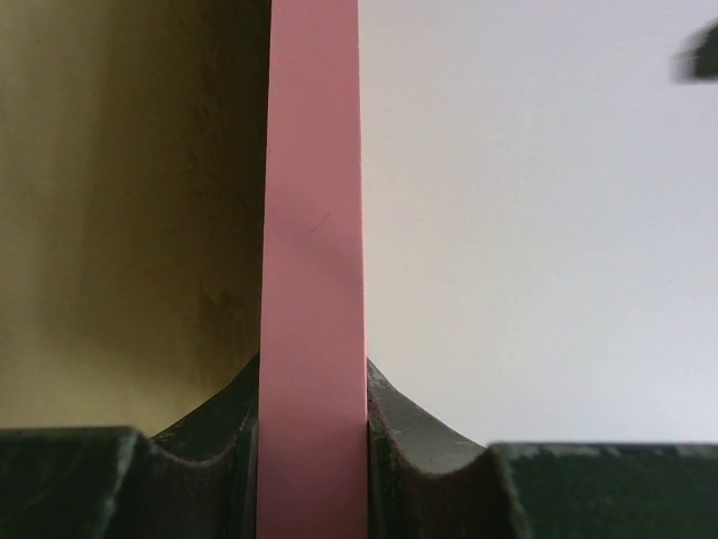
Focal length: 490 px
> Need to know if pixel (169, 131) is further from the camera than pixel (450, 174).
no
> Between pixel (550, 152) and pixel (439, 298), how far is it? Say it as you would aloud.
twenty-seven centimetres
> Please give distance of pixel (355, 272) from pixel (290, 458). Say it as you would aloud.
four centimetres
